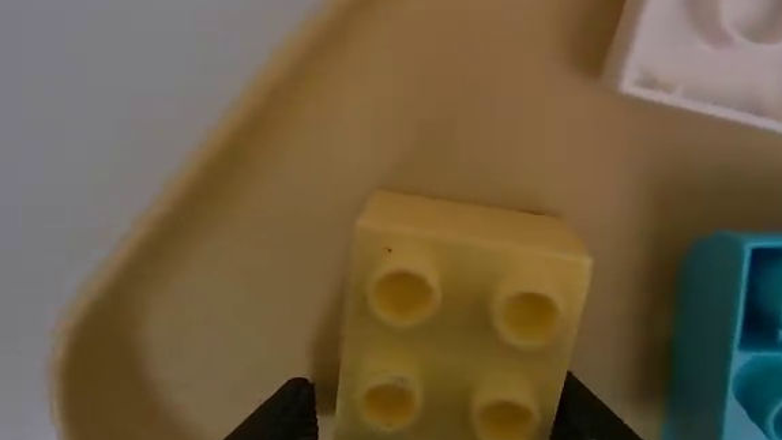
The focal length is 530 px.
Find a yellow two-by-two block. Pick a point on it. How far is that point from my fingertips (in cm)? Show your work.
Where the fingertips would meet: at (428, 403), depth ~ 9.5 cm
Yellow two-by-two block: at (462, 328), depth ~ 7.2 cm
Forward = object depth - fingertip depth = 7.2 - 9.5 = -2.3 cm
Right of the fingertips ~ 0.4 cm
Down from the fingertips ~ -1.8 cm
Total distance = sqrt(forward**2 + right**2 + down**2) = sqrt((-2.3)**2 + 0.4**2 + (-1.8)**2) = 2.9 cm
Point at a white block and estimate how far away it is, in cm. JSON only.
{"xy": [755, 7], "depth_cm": 6.8}
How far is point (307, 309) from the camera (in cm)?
9.7
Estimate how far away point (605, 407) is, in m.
0.08
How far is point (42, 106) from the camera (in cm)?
9.2
